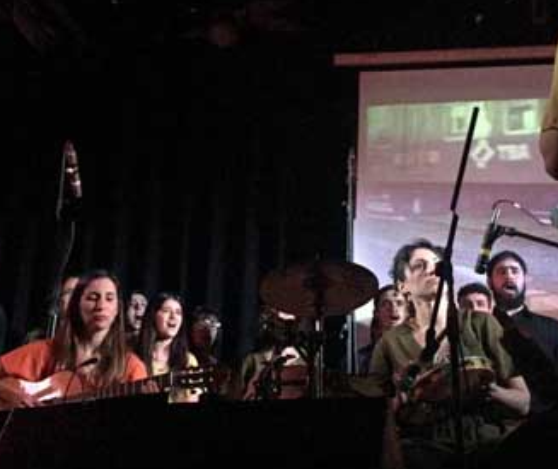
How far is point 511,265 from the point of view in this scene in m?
6.14

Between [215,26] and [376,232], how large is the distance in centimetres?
234

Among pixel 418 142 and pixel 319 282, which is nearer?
pixel 319 282

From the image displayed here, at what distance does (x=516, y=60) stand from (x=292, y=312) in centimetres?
383

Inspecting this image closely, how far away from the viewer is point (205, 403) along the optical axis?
198cm

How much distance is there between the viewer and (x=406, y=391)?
419 cm

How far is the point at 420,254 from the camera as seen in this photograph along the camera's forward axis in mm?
5889

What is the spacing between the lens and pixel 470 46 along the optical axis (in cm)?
811

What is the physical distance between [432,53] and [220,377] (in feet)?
16.2

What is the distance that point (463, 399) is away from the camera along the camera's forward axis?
162 inches

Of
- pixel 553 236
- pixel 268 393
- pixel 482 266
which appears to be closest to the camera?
pixel 482 266

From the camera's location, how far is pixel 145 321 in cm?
649

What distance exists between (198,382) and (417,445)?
2.70 feet

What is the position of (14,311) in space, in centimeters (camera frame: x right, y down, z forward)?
(-223, 65, 860)

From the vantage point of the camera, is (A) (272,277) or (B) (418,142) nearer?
(A) (272,277)

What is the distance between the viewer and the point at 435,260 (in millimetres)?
5744

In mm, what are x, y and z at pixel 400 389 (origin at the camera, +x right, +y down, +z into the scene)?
(530, 678, 4330)

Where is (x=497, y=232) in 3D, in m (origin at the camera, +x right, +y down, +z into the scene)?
(0.88, -0.01, 3.93)

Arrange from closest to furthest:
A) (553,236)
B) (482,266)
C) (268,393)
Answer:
(482,266) < (268,393) < (553,236)

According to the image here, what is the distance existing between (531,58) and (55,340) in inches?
181

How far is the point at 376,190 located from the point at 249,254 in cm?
128

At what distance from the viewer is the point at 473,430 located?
4319 mm

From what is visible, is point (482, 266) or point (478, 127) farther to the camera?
point (478, 127)
